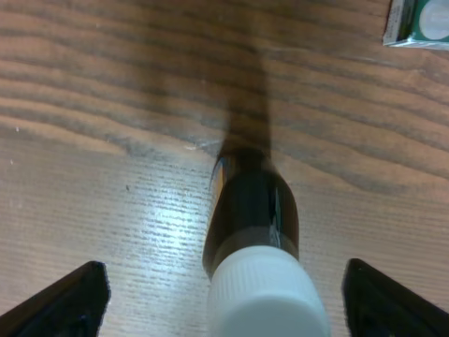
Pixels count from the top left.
Horizontal alignment with the dark green Zam-Buk box at x=445, y=24 requires moving which way, left or right?
Answer: To bring the tool in line with the dark green Zam-Buk box at x=445, y=24, nudge it right.
Looking at this wrist-camera photo, should the end effector go up or down to be pointed right at the dark green Zam-Buk box at x=445, y=24?
Answer: In the gripper's camera frame, the direction toward the dark green Zam-Buk box at x=445, y=24 is up.
How far in front of the end effector tip, along its axis, is the dark green Zam-Buk box at x=445, y=24? Use cm.
Answer: The remaining forward travel before the fingers are even with the dark green Zam-Buk box at x=445, y=24 is 7.7 centimeters.
